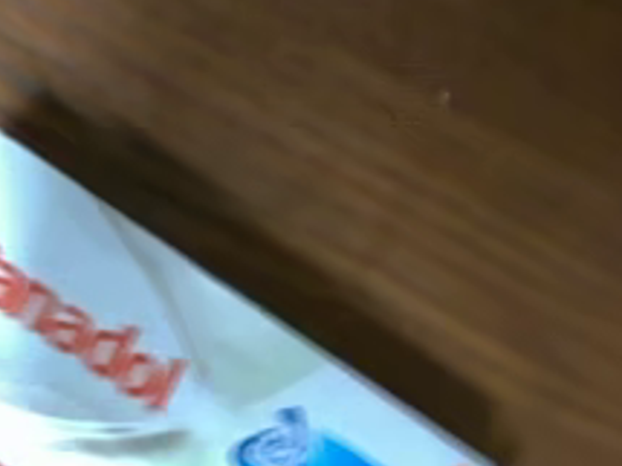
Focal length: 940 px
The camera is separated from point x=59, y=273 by 6.6in.
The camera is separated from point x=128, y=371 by 6.6in.
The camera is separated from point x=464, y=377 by 8.7in.
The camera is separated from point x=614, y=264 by 9.0in.
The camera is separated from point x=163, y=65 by 7.7in.
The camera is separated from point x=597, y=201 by 8.9in.
